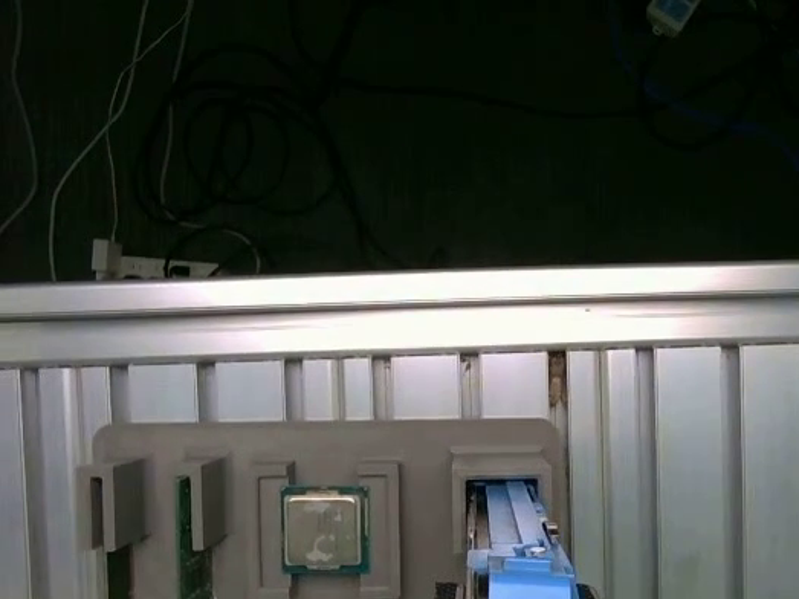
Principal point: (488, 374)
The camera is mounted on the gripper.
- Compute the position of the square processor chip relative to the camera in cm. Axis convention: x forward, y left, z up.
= (25.2, 6.9, -6.6)
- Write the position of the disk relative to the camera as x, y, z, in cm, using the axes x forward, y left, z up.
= (17.3, -0.9, -4.4)
